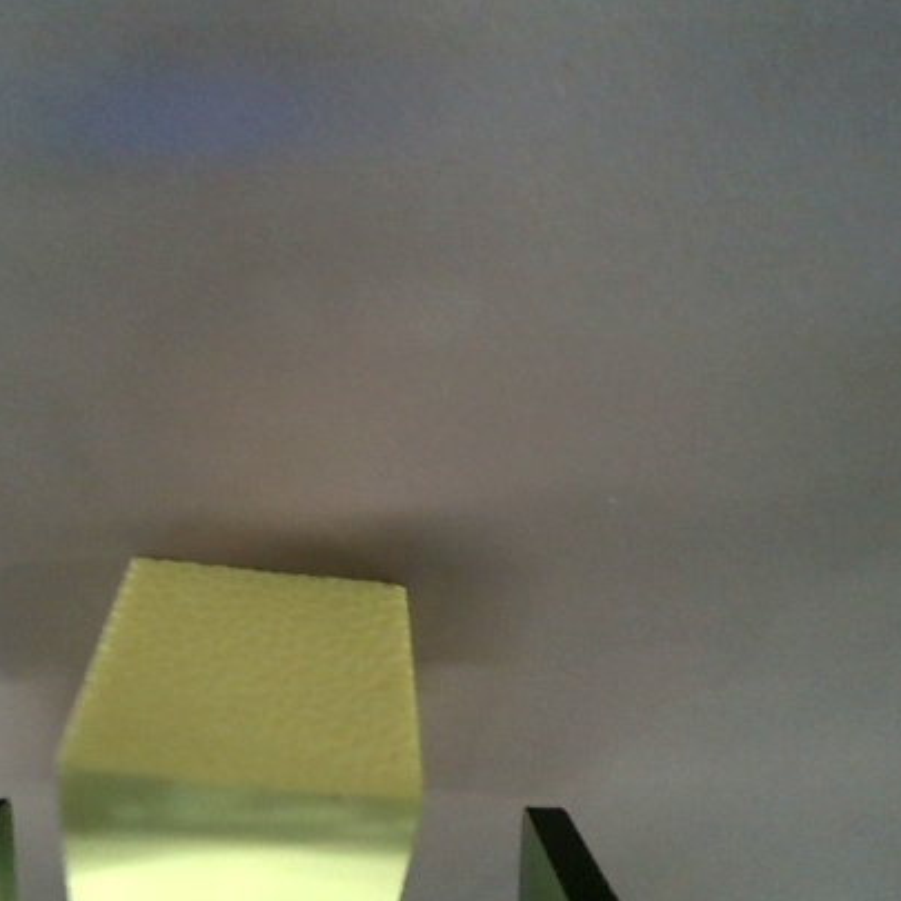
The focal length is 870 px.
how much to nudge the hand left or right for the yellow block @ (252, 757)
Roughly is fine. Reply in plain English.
1 mm to the left.
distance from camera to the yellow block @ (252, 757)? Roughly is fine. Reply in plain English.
That's 139 mm.
